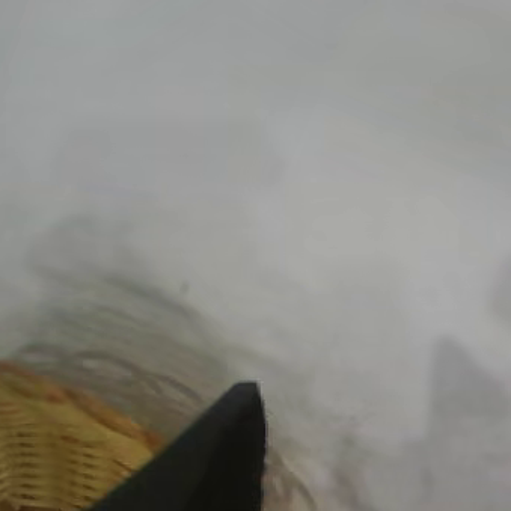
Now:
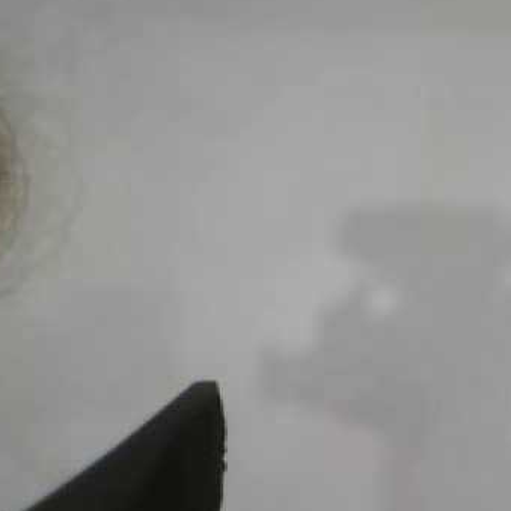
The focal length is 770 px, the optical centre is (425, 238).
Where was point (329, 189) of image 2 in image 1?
out of view
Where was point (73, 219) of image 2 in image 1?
out of view
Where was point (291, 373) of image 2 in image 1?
out of view
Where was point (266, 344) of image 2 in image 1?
out of view
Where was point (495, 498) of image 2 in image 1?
out of view
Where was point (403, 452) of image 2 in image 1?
out of view
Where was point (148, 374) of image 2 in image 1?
out of view
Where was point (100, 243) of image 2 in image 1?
out of view
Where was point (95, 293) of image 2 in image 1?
out of view
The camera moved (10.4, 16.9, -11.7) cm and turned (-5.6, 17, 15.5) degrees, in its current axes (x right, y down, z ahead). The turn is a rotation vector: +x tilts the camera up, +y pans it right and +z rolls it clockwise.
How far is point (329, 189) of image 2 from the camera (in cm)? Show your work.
Same point in image 1: out of view, so can't triangulate
Depth by eye ≈ 38.0 cm
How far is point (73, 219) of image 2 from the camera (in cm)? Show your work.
Same point in image 1: out of view, so can't triangulate
Depth by eye ≈ 37.8 cm
